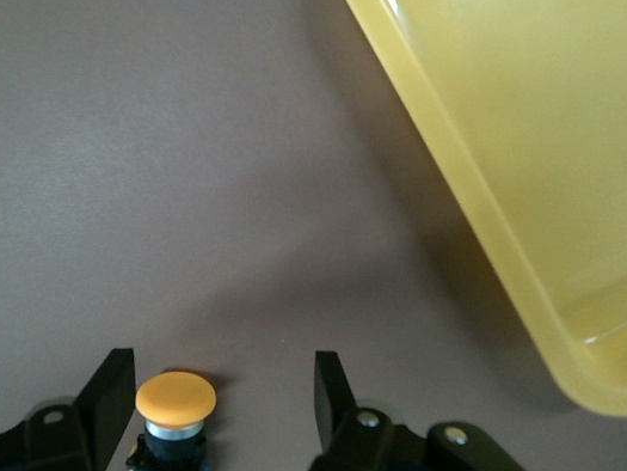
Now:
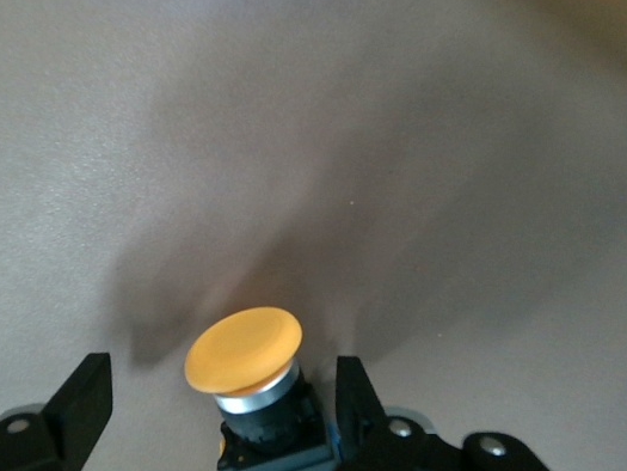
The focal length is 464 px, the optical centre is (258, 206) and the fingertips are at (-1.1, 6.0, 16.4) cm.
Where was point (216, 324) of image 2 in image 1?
[167, 374]
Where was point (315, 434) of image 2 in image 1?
[193, 470]
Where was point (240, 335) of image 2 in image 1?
[178, 390]
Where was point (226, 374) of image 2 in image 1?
[160, 410]
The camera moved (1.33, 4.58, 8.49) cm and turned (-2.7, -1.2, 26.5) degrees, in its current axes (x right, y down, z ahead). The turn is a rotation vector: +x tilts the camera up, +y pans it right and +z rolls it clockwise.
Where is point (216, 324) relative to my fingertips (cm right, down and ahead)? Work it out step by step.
Same point in image 1: (167, 374)
Lens distortion: small
Without the rotation = (167, 374) rotated by (2.7, 1.2, -26.5) degrees = (256, 370)
Shift in y = 370 - 324 = 46 px
Pixels from centre = 370 - 206 = 164 px
Depth = (focal length * move down - pixels from centre * move ahead) / shift = (464 * 4.58 - 164 * 8.49) / 46 = (2125.12 - 1392.36) / 46 = 732.76 / 46 = 15.9 cm
Right of the camera = (x - centre x) * depth / focal length = (216 - 258) * 15.9 / 464 = -1.4 cm
Down from the camera = (y - centre y) * depth / focal length = (324 - 206) * 15.9 / 464 = 4.0 cm
Offset = (right, down, depth) - fingertips = (-1.4, 4.0, 15.9) - (-1.1, 6.0, 16.4) = (-0.3, -2.0, -0.5) cm
Is that point where the fingertips would close? no
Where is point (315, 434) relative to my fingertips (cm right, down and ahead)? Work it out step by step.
Same point in image 1: (193, 470)
Lens distortion: small
Without the rotation = (193, 470) rotated by (2.7, 1.2, -26.5) degrees = (320, 441)
Shift in y = 441 - 434 = 7 px, too small to triangulate
Estimated depth ≈ 14.5 cm
Right of the camera = (x - centre x) * depth / focal length = (315 - 258) * 14.5 / 464 = 1.8 cm
Down from the camera = (y - centre y) * depth / focal length = (434 - 206) * 14.5 / 464 = 7.1 cm
Offset = (right, down, depth) - fingertips = (1.8, 7.1, 14.5) - (-1.1, 6.0, 16.4) = (2.9, 1.1, -1.9) cm
Is that point where the fingertips would close? maybe
